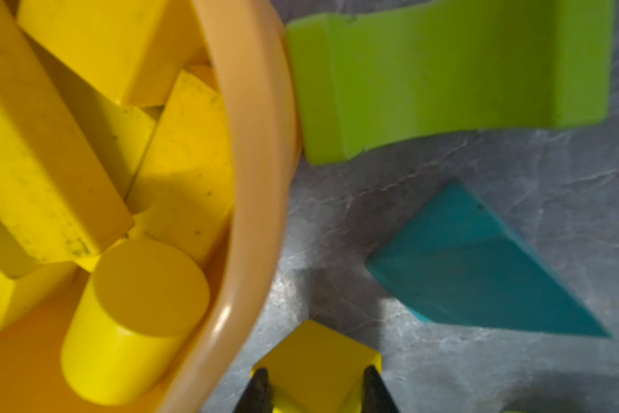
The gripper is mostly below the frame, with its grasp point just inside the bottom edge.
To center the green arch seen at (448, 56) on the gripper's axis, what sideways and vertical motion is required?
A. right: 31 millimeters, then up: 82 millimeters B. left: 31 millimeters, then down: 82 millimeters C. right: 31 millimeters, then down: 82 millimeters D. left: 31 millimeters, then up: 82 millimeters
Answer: A.
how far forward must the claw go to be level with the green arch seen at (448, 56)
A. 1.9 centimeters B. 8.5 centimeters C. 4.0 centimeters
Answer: A.
